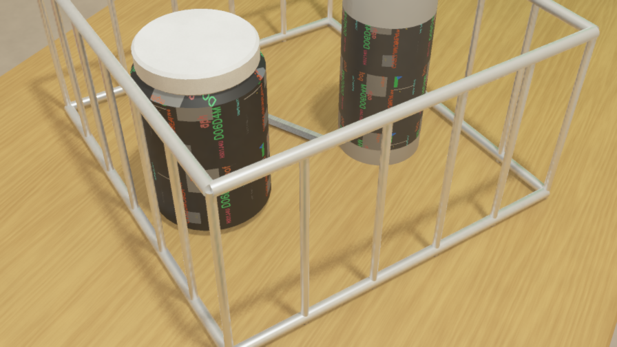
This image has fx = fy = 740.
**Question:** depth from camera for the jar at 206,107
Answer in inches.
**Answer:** About 16.9 inches

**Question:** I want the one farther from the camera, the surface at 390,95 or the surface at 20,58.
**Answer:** The surface at 20,58

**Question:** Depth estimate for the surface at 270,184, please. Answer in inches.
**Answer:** About 20.7 inches

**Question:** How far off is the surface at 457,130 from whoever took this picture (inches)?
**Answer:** About 16.4 inches

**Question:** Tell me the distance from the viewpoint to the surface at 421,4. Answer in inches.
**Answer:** About 18.6 inches

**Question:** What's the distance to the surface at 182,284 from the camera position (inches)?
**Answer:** About 18.2 inches

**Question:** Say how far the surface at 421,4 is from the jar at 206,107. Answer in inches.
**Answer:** About 6.1 inches

